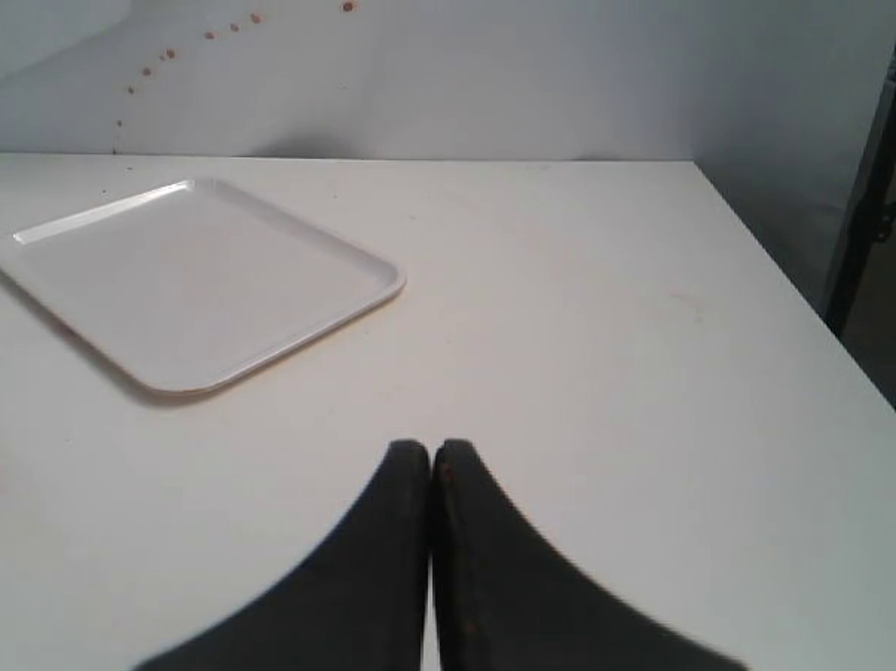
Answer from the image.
In the photo, the tray at pixel <190, 281> is found to the left of the gripper.
The tray at pixel <190, 281> sits 20.4 in from the camera.
